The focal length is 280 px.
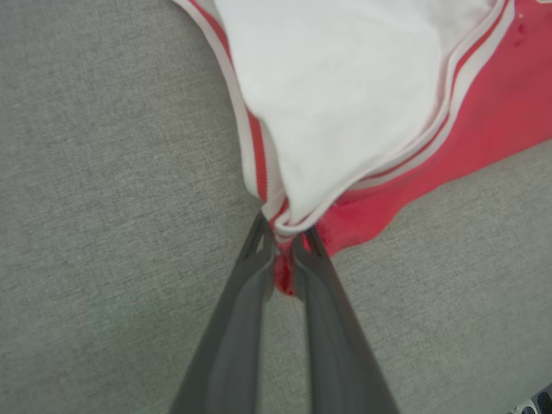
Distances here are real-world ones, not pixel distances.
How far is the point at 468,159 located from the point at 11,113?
0.734 ft

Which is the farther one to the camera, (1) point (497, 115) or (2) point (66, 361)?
(1) point (497, 115)

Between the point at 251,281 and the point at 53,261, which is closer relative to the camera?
the point at 251,281

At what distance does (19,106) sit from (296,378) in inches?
7.10

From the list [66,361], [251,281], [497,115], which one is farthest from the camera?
[497,115]

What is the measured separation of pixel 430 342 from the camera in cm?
14.5

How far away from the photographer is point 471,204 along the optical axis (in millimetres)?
148

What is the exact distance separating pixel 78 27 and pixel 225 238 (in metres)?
0.124

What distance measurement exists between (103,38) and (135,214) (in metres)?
0.087

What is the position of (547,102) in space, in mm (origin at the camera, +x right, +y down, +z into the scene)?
(159, -61, 156)

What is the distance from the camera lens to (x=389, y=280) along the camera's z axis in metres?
0.140

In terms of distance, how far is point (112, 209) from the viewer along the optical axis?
0.401ft

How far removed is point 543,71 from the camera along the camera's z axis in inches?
6.09

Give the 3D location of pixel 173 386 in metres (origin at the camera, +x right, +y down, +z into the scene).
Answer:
(-0.045, 0.080, 0.124)

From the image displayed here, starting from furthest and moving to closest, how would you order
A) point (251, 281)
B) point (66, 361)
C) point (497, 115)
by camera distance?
point (497, 115), point (66, 361), point (251, 281)

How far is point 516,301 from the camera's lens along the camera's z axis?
15.4 cm

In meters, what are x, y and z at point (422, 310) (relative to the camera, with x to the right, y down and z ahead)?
(0.074, 0.052, 0.143)

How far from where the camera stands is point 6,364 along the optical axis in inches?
4.46

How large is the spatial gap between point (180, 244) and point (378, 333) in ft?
0.344

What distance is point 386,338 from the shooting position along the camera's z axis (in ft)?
0.459

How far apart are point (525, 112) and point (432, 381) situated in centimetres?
15.7

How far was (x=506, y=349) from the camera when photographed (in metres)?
0.154

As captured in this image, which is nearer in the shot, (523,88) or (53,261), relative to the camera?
(53,261)
